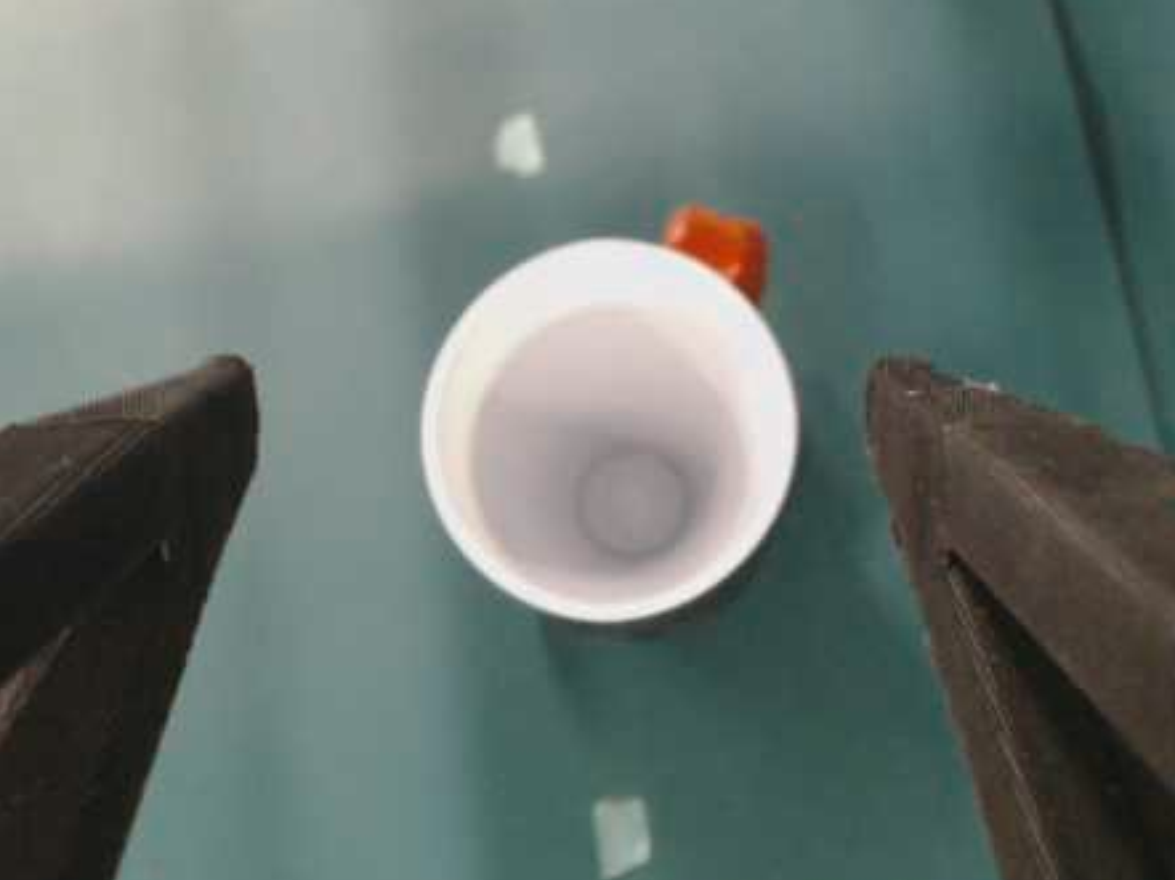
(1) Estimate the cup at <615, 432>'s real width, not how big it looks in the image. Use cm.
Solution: About 8.0 cm.
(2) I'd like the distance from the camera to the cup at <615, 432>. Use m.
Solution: About 0.413 m.
